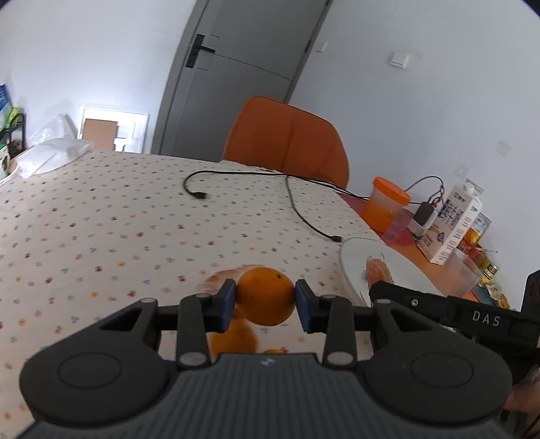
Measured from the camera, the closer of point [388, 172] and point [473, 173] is point [473, 173].
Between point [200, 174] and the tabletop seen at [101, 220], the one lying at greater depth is point [200, 174].
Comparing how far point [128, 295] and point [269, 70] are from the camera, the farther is point [269, 70].
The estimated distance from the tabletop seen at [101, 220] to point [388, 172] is 108.8cm.
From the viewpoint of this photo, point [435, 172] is 81.1cm away.
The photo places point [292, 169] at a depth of 84.7cm.
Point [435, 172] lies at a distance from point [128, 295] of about 103.5cm.
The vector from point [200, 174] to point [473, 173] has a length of 90.1cm.
